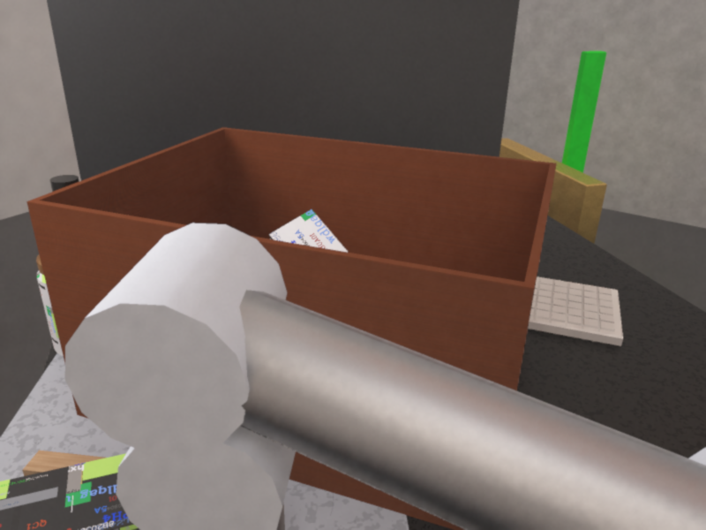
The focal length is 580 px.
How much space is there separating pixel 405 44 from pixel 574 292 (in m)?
0.594

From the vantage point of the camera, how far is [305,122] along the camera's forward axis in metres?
1.117

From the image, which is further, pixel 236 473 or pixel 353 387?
pixel 236 473

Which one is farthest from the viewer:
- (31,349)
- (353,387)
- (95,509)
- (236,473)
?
(31,349)

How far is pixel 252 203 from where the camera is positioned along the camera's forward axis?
752 millimetres

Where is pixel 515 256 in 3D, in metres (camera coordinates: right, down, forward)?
(0.184, -0.009, 0.659)

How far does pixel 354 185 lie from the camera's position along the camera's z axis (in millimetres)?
692

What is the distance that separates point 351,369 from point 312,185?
1.648ft

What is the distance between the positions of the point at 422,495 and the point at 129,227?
1.056 ft

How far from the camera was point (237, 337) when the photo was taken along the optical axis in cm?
23.4

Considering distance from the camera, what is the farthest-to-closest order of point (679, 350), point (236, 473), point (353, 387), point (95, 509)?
point (679, 350) > point (95, 509) > point (236, 473) > point (353, 387)

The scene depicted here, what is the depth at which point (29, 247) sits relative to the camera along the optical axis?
2.574m

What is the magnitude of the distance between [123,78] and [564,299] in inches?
31.44

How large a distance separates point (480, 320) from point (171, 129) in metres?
0.842

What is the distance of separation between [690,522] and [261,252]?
0.686 feet

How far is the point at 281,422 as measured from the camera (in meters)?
0.233

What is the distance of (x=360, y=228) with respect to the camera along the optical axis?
712 mm

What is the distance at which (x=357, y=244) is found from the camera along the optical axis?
72.3 cm

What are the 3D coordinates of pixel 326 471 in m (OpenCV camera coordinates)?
(-0.021, 0.170, 0.480)

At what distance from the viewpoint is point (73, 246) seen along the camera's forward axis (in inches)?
18.75

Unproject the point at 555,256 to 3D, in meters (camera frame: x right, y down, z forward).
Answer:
(0.323, -0.013, 0.930)

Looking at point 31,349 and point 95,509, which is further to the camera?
point 31,349
